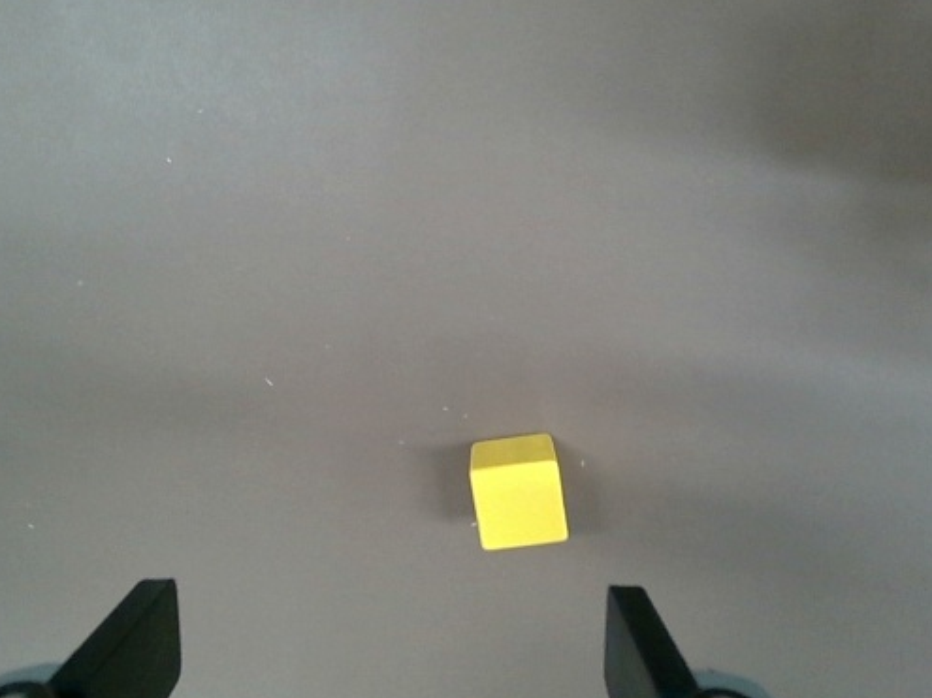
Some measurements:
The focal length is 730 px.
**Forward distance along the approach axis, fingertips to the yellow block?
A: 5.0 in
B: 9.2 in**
B

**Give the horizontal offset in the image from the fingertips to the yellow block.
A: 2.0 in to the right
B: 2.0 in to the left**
A

